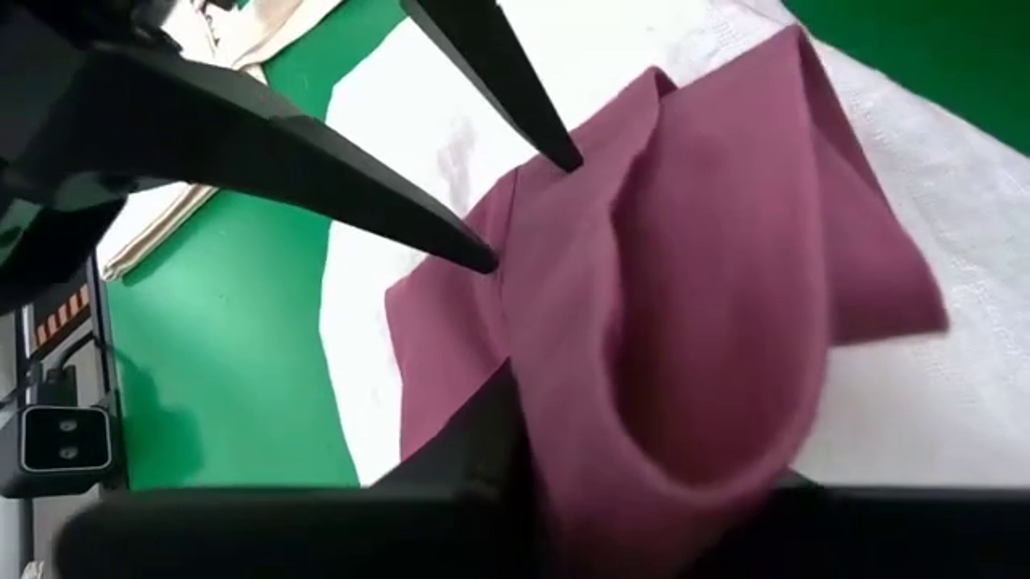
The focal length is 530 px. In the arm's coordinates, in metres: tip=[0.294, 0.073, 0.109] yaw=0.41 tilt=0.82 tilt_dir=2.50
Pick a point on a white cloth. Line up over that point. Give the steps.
White cloth: pixel (924, 409)
Where the gripper would land: (669, 420)
Offset right in the image ≈ 0.070 m
Offset up in the image ≈ -0.003 m
Image right, in the arm's axes = (cos(yaw), sin(yaw)) = (cos(0.41), sin(0.41)) = (0.917, 0.399)
Image up, in the arm's axes = (-sin(yaw), cos(yaw)) = (-0.399, 0.917)
Move = offset right * image right + offset up * image up = 0.070 * (0.917, 0.399) + (-0.003) * (-0.399, 0.917) = (0.065, 0.025) m
Target = tip + move = (0.294, 0.073) + (0.065, 0.025) = (0.359, 0.098) m
Length of the move = sqrt(0.065^2 + 0.025^2) = 0.070 m
Lined up before the move (within 0.02 m)? 0.070 >= 0.02, so no
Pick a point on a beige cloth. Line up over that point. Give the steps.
Beige cloth: pixel (234, 39)
Where the gripper would land: (669, 420)
Offset right in the image ≈ -0.302 m
Offset up in the image ≈ 0.298 m
Image right, in the arm's axes = (cos(yaw), sin(yaw)) = (cos(0.41), sin(0.41)) = (0.917, 0.399)
Image up, in the arm's axes = (-sin(yaw), cos(yaw)) = (-0.399, 0.917)
Move = offset right * image right + offset up * image up = -0.302 * (0.917, 0.399) + 0.298 * (-0.399, 0.917) = (-0.396, 0.153) m
Target = tip + move = (0.294, 0.073) + (-0.396, 0.153) = (-0.102, 0.226) m
Length of the move = sqrt((-0.396)^2 + 0.153^2) = 0.425 m
Lined up before the move (within 0.02 m)? 0.425 >= 0.02, so no
